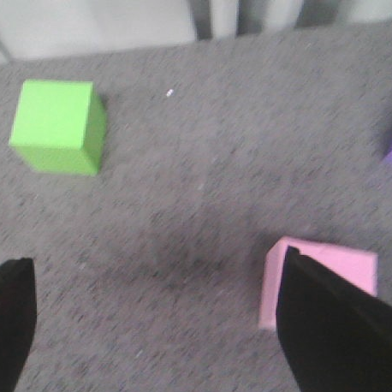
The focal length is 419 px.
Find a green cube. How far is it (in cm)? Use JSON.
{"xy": [57, 126], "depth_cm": 34.2}
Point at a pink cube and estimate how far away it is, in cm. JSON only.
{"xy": [348, 267], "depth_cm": 28.5}
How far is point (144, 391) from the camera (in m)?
0.32
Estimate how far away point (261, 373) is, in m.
0.32
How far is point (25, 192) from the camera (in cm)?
39.0
